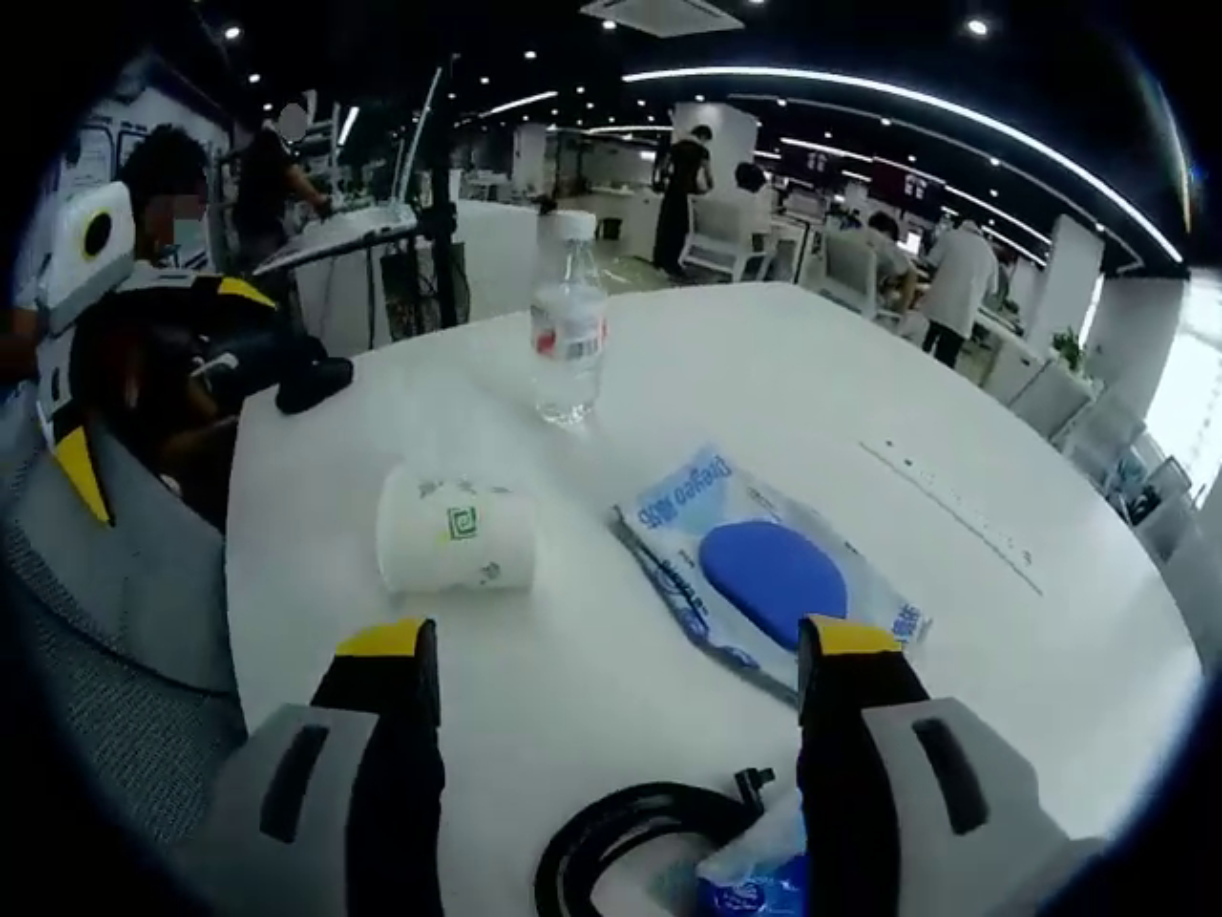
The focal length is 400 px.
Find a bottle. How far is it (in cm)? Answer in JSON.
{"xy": [569, 297], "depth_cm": 28.1}
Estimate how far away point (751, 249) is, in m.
2.582
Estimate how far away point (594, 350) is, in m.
0.317
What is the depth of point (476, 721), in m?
0.159
